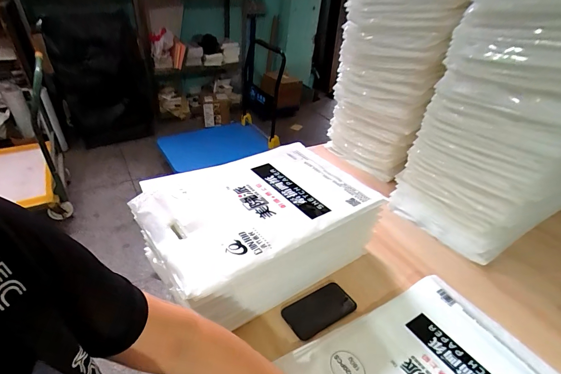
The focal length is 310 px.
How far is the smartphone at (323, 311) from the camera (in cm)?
64.4
